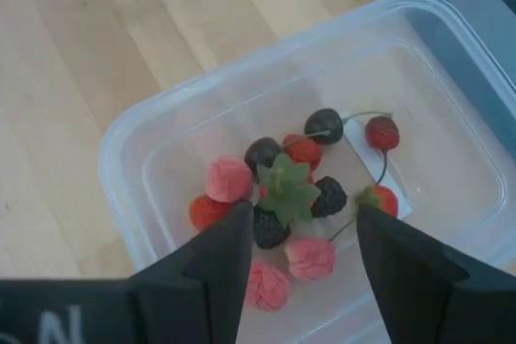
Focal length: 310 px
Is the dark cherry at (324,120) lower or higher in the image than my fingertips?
The dark cherry at (324,120) is higher in the image.
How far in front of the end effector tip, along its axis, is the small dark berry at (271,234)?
0.055 meters forward.
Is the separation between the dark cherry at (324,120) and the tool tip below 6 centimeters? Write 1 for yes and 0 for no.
0
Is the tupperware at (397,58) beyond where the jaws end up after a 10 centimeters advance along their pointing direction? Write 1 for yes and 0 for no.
1
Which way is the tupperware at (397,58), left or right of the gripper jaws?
The tupperware at (397,58)? right.
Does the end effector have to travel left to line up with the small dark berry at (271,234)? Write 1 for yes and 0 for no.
1
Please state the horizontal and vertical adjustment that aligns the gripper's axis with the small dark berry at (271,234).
Move 0.015 meters left and 0.039 meters down.
